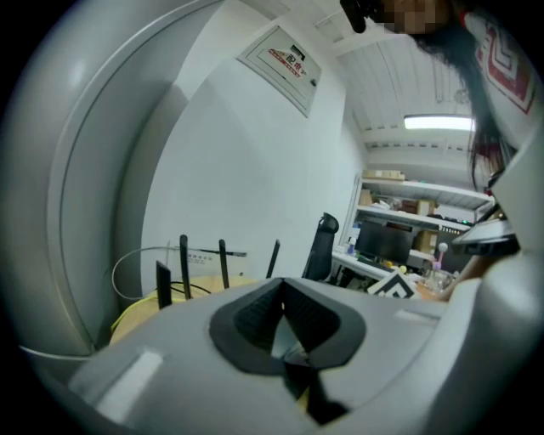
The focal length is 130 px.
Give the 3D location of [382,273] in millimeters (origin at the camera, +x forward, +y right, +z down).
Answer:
(874, 950, 510)

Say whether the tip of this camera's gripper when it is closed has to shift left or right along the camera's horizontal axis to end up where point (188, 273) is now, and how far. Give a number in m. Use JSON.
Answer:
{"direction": "left", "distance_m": 0.114}

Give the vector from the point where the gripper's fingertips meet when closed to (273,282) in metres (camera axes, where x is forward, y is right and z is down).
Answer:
(-0.014, -0.009, 0.001)

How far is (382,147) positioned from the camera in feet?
5.343

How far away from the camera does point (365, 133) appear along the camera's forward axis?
1541 millimetres

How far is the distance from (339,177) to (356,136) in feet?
2.698

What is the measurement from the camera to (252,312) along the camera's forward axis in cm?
6.5

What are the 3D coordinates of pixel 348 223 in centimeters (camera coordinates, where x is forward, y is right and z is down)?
(149.0, 94.9, 10.8)

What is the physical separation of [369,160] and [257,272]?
94.09 inches

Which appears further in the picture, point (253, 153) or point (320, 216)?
point (320, 216)

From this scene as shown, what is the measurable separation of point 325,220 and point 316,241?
0.179 metres

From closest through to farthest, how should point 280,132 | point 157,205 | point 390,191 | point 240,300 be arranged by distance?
point 240,300
point 157,205
point 280,132
point 390,191

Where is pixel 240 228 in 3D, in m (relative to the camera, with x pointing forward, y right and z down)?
(0.483, -0.131, 0.049)

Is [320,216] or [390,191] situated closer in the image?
[320,216]

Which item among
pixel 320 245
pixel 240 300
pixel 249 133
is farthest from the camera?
pixel 320 245

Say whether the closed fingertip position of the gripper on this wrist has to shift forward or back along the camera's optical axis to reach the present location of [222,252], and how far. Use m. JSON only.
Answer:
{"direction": "forward", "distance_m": 0.073}

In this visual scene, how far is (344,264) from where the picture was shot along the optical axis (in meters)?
1.086

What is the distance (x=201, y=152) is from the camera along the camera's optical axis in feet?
1.148

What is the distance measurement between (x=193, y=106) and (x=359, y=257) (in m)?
1.577

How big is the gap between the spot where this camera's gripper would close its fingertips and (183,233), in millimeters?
393

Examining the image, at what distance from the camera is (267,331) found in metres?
0.076

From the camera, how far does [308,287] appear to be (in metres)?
0.084

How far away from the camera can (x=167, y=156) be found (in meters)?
0.294

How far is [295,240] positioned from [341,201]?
0.973 metres

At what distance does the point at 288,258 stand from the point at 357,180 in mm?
1467

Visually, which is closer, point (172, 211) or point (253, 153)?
point (172, 211)

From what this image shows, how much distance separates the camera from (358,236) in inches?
48.65
